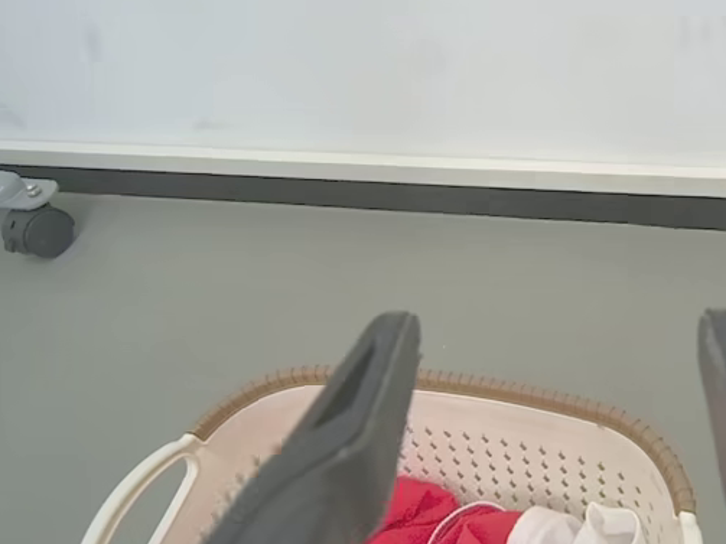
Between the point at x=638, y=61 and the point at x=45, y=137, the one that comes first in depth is the point at x=638, y=61.
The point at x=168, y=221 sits 85cm from the camera.
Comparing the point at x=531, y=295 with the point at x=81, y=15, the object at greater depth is the point at x=81, y=15.
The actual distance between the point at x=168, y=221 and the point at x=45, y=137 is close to 17cm.
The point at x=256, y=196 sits 82cm from the camera.
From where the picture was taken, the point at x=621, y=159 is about 60cm away.
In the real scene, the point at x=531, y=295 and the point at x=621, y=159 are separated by 15cm, point to point.
